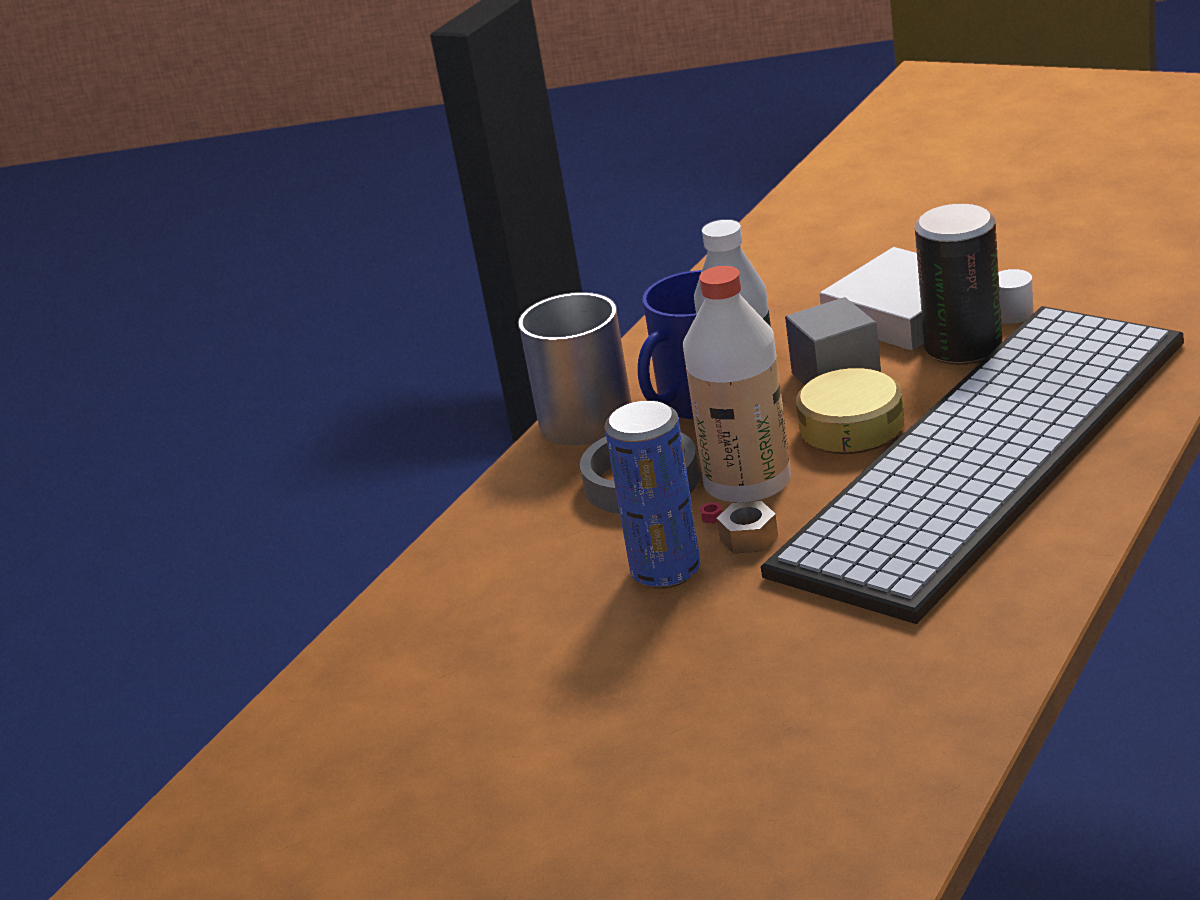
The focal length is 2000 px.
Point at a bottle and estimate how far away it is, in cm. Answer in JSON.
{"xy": [735, 394], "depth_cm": 150.9}
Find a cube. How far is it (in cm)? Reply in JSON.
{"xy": [831, 340], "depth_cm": 165.1}
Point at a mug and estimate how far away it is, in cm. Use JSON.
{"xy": [574, 366], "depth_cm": 163.5}
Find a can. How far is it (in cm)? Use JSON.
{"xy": [653, 493], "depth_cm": 142.8}
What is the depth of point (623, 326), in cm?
369.2
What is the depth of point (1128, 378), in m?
1.602
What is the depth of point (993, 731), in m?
1.280
